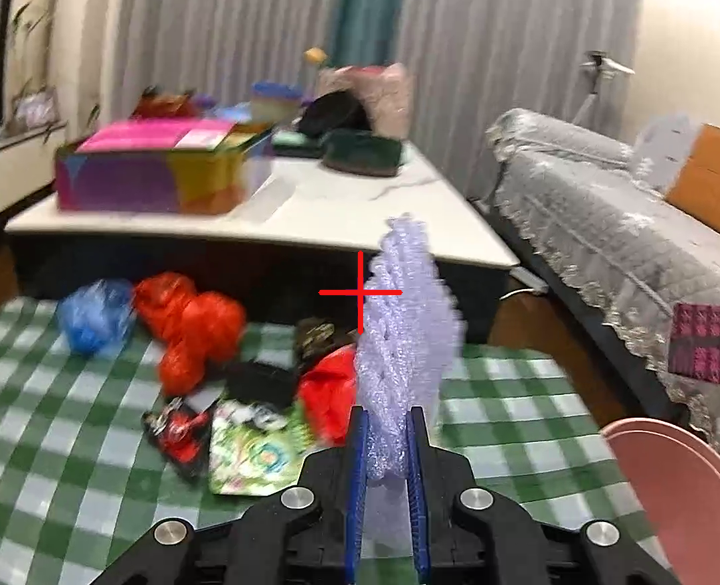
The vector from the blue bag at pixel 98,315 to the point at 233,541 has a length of 364 millimetres.
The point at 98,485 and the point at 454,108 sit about 2254 millimetres from each other.
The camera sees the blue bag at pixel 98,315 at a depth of 343 millimetres.
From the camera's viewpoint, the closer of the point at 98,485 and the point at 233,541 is the point at 233,541.
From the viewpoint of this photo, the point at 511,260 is 415 millimetres away.
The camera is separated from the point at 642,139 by 1576 millimetres.
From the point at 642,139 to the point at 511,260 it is 1829 millimetres.
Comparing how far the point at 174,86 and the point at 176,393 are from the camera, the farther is the point at 174,86.
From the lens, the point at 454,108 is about 2044 millimetres away.
